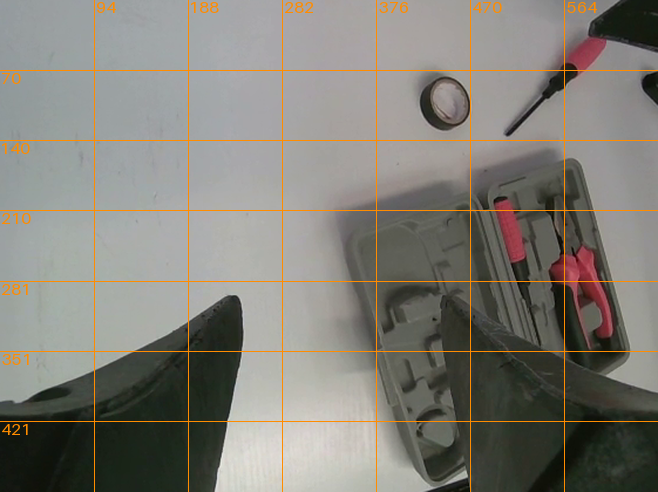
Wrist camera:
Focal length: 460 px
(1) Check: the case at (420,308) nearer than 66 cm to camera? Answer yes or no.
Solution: Yes.
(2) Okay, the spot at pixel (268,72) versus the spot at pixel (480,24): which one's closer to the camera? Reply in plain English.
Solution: The nearer one is the spot at pixel (268,72).
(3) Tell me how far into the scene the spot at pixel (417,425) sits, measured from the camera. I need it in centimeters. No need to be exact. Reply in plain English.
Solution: That's 34 cm.
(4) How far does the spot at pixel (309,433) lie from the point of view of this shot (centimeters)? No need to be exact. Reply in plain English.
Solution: 32 cm from the camera.
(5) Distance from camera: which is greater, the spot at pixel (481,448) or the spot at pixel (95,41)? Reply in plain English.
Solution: The spot at pixel (95,41) sits farther back.
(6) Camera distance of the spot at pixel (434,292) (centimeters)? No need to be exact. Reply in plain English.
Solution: 36 cm from the camera.
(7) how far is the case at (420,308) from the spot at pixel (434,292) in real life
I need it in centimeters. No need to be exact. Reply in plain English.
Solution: Around 3 cm, point to point.
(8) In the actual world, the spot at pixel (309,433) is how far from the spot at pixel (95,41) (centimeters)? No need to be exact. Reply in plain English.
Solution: 29 cm
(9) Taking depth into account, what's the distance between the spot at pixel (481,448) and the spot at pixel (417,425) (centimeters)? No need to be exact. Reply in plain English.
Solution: 26 cm or so.
